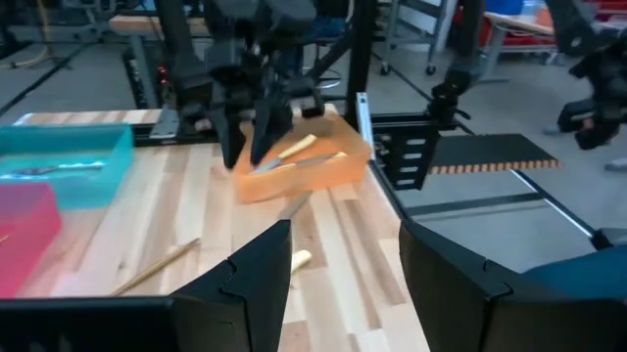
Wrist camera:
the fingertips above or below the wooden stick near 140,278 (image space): above
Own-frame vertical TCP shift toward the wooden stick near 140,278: down
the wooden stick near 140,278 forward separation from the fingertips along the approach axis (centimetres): 24.8
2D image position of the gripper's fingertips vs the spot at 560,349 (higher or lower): higher
